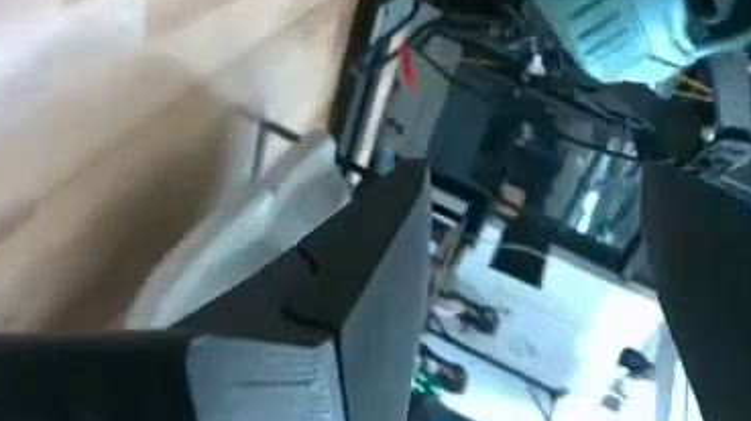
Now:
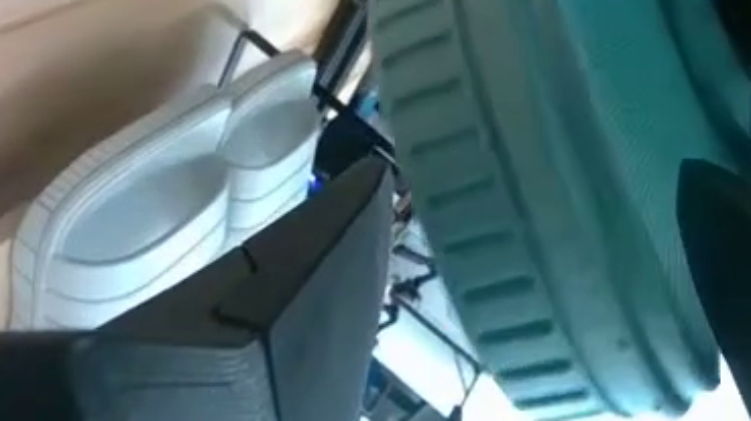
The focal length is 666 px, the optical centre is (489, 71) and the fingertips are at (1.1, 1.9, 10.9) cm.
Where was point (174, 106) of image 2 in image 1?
[223, 208]
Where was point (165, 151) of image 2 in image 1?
[225, 246]
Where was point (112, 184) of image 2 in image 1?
[189, 284]
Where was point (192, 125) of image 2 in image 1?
[244, 218]
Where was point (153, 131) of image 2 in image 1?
[214, 230]
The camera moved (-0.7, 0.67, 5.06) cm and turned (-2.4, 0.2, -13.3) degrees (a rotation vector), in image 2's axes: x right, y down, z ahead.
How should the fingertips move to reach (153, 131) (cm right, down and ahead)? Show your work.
In image 1: (214, 230)
Lens distortion: small
Without the rotation = (214, 230) rotated by (2.4, -0.2, 13.3) degrees = (187, 134)
Shift in x = 187 - 153 = 34 px
Pixels from centre = 187 - 489 = -302 px
Depth = (focal length * move right - pixels from centre * move ahead) / shift = (666 * (-0.7) - (-302) * 5.06) / 34 = (-466.2 - (-1528.12)) / 34 = 1061.92 / 34 = 31.2 cm
Right of the camera = (x - centre x) * depth / focal length = (153 - 489) * 31.2 / 666 = -15.7 cm
Down from the camera = (y - centre y) * depth / focal length = (131 - 71) * 31.2 / 666 = 2.8 cm
From the fingertips = (right, down, depth) - fingertips = (-15.7, 2.8, 31.2) - (1.1, 1.9, 10.9) = (-16.8, 0.9, 20.3) cm
Between the fingers? no
